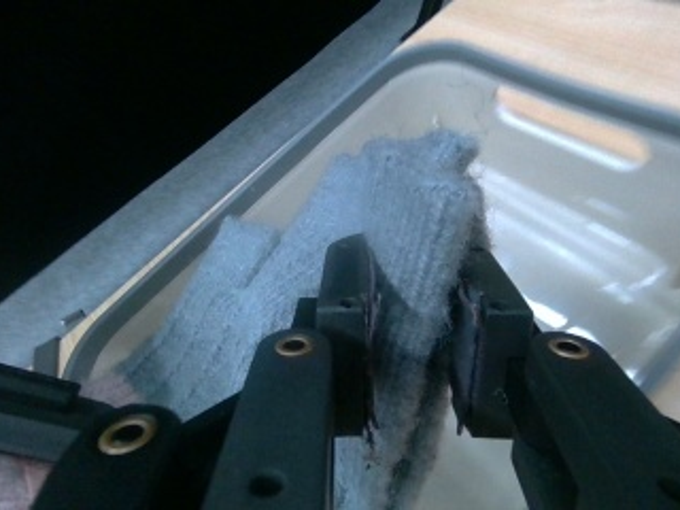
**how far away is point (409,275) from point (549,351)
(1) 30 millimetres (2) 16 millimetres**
(1)

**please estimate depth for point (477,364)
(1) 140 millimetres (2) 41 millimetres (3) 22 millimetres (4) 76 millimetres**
(4)

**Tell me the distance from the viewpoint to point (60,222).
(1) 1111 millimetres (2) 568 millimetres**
(1)

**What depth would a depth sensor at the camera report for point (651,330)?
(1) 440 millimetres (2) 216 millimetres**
(2)

